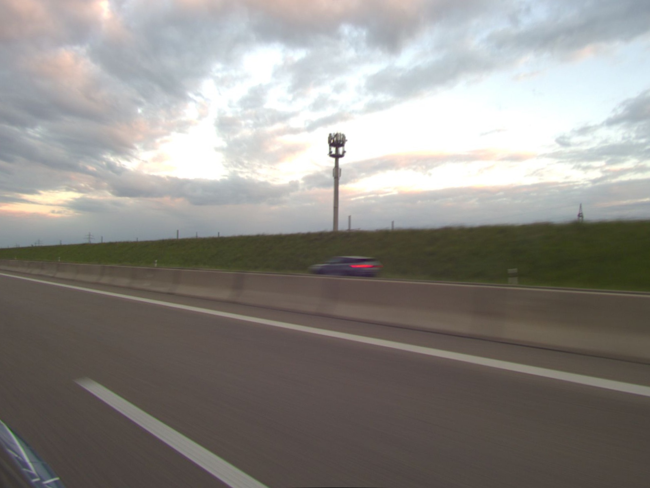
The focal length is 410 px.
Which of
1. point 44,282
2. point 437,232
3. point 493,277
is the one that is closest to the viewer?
point 44,282

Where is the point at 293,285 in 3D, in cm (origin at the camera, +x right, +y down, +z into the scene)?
(-74, 96, 961)

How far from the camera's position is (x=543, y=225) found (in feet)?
99.3

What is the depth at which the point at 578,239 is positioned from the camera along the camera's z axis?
26.7 meters

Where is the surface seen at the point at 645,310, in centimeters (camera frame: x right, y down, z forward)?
(410, 83, 504)

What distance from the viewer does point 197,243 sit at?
64382 millimetres

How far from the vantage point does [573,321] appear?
554 centimetres

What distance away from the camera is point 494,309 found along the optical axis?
6.40 metres

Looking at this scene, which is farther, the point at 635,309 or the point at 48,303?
the point at 48,303

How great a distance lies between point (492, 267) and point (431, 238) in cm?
798

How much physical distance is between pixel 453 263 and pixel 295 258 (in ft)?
59.9

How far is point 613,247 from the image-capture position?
24.3 metres

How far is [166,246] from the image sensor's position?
7106 cm

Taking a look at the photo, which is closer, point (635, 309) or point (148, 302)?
point (635, 309)

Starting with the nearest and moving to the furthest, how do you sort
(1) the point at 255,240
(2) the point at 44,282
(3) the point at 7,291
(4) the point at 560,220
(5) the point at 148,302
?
(5) the point at 148,302 → (3) the point at 7,291 → (2) the point at 44,282 → (4) the point at 560,220 → (1) the point at 255,240

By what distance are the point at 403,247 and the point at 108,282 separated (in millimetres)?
24249

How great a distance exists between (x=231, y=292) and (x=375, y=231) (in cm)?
3315

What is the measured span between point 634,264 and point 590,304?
875 inches

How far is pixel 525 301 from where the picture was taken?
603cm

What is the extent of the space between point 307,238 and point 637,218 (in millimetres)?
30841

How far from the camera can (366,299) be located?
8045mm

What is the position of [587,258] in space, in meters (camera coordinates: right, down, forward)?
(16.30, 0.88, 24.57)

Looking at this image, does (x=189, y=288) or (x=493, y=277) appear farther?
(x=493, y=277)
